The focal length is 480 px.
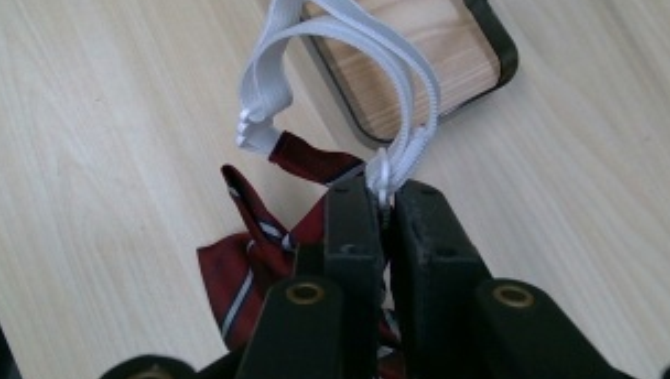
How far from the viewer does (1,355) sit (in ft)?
1.157

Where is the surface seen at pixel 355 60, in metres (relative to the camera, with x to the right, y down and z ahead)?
(0.012, -0.076, 0.281)

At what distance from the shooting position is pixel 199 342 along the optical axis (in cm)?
27.2

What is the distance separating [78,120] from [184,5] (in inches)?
3.70

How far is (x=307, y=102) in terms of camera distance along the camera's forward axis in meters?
0.287

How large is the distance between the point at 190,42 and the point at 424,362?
10.33 inches

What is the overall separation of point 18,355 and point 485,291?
0.957 ft

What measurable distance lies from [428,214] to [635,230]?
0.256 m

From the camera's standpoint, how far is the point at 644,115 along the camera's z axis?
0.292m

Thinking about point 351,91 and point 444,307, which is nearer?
point 444,307

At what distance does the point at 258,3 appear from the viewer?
292mm

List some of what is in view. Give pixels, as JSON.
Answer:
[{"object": "wooden tray", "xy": [395, 16]}, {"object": "striped red bow tie", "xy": [252, 256]}]

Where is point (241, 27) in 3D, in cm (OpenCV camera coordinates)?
(-5.7, -9.9, 29.0)

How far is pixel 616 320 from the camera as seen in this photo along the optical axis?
28.0 cm

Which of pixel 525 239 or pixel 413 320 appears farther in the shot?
pixel 525 239

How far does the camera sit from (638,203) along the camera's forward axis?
286 millimetres

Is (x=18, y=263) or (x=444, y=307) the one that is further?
(x=18, y=263)

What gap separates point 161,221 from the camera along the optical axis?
0.278m
